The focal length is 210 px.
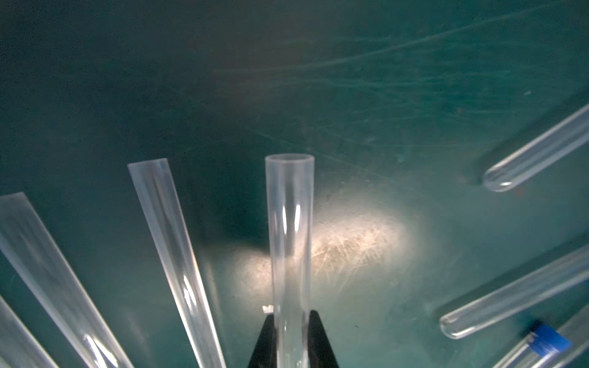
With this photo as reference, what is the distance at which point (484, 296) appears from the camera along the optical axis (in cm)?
15.0

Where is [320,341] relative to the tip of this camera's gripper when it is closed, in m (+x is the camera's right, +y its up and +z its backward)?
(0.010, 0.000, 0.022)

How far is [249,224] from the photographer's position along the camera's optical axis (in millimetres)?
115

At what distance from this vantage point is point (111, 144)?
9.6 cm

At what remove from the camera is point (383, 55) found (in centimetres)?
9.7

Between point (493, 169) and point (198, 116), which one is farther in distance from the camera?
point (493, 169)

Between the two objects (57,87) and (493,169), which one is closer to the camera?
(57,87)

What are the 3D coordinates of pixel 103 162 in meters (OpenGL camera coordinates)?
(-0.090, 0.013, -0.098)

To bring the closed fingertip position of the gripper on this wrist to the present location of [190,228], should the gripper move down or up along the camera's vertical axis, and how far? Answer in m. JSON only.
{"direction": "up", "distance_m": 0.032}

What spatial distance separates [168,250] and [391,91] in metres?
0.140

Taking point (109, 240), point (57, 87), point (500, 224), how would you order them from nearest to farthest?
point (57, 87) < point (109, 240) < point (500, 224)

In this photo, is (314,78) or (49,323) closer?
(314,78)

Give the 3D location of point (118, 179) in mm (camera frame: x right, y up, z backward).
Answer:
(-85, 5, -101)

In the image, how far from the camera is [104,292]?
0.386ft

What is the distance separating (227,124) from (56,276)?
0.384 ft

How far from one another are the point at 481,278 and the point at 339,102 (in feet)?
0.503

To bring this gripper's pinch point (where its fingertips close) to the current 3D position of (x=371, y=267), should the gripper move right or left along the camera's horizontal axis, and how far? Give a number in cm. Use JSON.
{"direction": "right", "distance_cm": 5.0}

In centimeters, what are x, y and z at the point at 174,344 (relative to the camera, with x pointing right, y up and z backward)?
(-7.6, -9.3, -13.4)

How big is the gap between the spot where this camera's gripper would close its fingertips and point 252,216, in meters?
0.047

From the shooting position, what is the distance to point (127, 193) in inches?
4.06

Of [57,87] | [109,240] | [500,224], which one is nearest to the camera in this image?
[57,87]

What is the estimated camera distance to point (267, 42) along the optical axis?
9.1 centimetres

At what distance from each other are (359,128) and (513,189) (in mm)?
107

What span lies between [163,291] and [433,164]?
17.0cm

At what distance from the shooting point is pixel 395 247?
0.423 ft

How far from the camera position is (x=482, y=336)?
6.41 inches

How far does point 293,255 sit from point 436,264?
0.100m
